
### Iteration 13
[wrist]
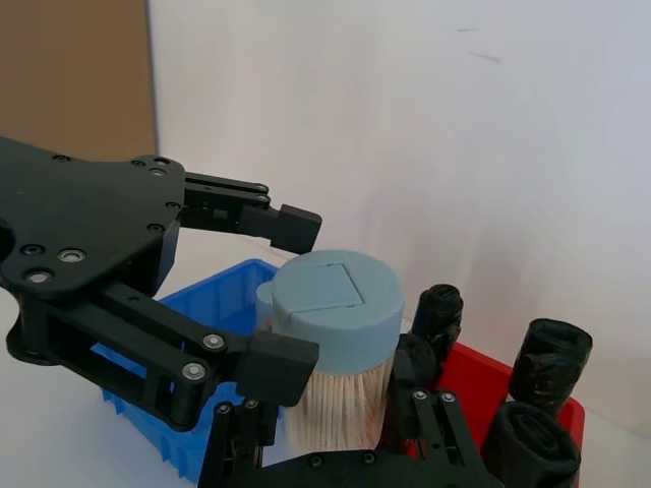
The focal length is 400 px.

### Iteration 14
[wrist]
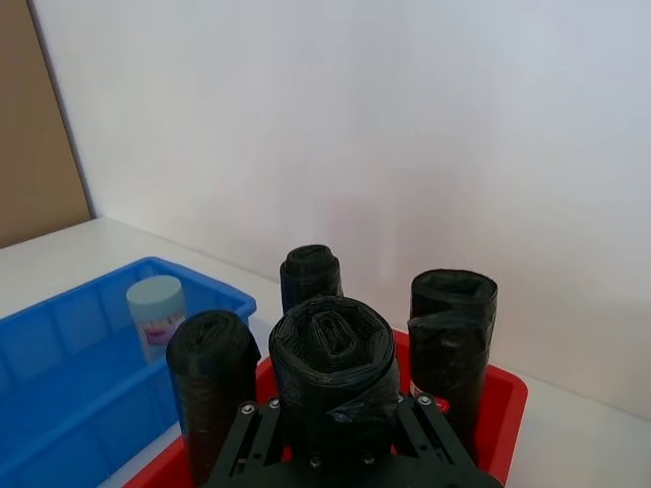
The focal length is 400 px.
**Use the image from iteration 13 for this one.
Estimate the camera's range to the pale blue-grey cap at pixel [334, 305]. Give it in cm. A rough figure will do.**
11

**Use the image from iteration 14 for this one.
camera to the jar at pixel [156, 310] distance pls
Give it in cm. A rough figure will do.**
36

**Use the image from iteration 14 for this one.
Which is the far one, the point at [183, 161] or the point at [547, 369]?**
point at [183, 161]

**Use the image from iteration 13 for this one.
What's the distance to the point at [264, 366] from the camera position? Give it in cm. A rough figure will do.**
11

